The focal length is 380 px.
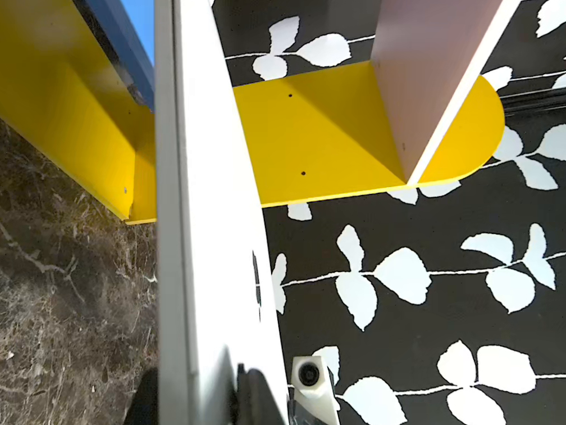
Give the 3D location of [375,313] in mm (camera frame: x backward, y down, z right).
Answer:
(-844, 186, 173)

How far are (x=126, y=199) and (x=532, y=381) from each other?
764mm

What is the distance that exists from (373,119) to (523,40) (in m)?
0.431

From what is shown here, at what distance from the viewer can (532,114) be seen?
98.1 centimetres

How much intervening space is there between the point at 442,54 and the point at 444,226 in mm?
580

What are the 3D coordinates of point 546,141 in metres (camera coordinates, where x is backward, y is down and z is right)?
(-0.956, -0.153, 0.558)

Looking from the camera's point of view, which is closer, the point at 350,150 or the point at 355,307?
the point at 350,150

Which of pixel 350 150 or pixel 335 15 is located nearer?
pixel 350 150

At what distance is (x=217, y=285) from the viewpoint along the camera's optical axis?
9.3 centimetres

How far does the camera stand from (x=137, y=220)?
53.7 centimetres

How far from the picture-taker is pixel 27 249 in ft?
1.021

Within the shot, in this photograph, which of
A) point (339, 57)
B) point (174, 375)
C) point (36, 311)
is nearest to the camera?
point (174, 375)

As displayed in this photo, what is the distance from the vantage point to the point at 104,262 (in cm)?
46.2

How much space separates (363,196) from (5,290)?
768mm

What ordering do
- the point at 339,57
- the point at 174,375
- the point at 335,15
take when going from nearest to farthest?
the point at 174,375, the point at 335,15, the point at 339,57

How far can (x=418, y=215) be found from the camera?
0.909 m

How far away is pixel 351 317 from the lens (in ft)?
2.757

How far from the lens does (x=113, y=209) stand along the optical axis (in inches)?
19.14

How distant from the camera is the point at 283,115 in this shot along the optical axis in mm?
581

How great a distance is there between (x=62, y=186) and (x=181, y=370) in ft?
1.254

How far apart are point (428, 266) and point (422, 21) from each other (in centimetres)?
56.6

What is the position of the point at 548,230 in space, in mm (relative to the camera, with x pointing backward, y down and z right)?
(-890, 25, 511)

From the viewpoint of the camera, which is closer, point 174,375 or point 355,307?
point 174,375
